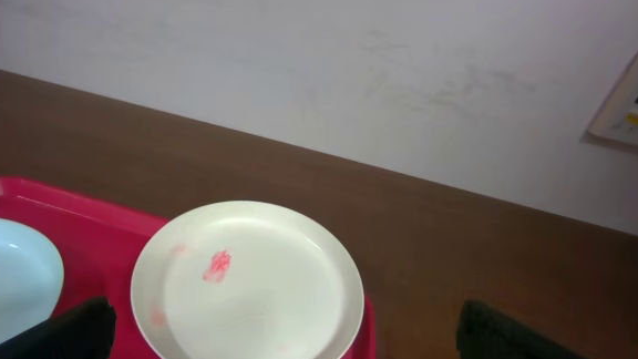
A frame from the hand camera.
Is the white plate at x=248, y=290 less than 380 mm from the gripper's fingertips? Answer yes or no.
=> yes
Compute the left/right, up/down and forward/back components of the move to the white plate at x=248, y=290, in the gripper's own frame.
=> left 31 mm, down 140 mm and forward 170 mm
